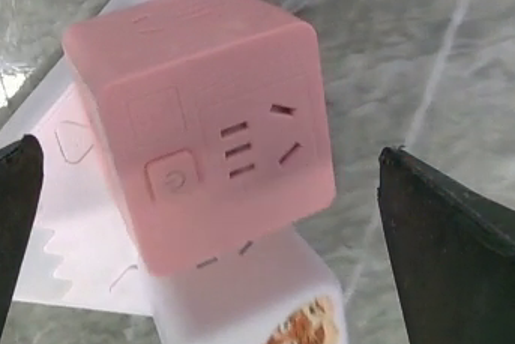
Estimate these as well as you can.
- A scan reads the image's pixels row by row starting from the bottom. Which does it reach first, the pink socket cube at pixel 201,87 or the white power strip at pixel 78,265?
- The white power strip.
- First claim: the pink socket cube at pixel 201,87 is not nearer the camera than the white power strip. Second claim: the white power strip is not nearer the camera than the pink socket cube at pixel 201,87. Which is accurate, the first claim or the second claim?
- The second claim.
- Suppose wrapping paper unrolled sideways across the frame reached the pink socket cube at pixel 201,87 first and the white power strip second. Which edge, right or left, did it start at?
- Right.
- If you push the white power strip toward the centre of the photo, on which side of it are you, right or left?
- Left.
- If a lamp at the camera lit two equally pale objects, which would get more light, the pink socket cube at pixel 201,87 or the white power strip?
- The pink socket cube.
